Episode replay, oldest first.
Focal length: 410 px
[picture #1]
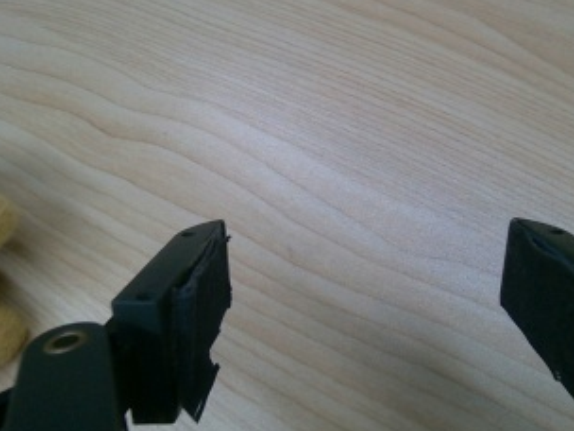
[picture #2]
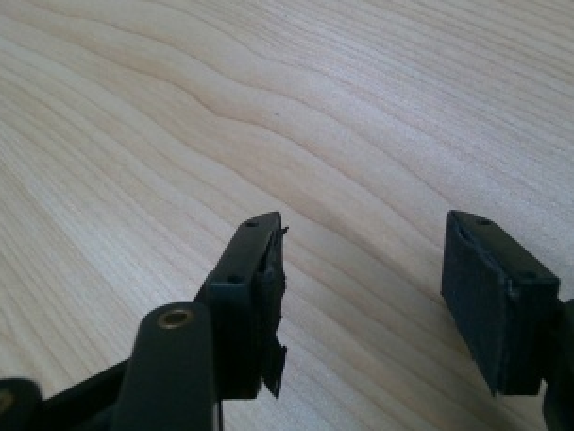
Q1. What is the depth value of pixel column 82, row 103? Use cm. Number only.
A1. 17.6

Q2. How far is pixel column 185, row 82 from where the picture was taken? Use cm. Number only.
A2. 16.3

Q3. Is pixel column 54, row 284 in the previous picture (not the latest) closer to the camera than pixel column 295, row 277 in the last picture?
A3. No.

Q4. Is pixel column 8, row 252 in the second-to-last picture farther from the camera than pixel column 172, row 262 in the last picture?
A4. Yes.

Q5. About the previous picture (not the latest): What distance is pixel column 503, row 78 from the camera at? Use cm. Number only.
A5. 16.6

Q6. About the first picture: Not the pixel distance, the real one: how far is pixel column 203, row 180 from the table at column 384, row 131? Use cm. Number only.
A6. 7.6

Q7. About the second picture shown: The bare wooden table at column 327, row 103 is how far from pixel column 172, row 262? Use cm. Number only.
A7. 7.6

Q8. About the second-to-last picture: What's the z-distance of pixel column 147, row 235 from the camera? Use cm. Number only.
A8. 16.1

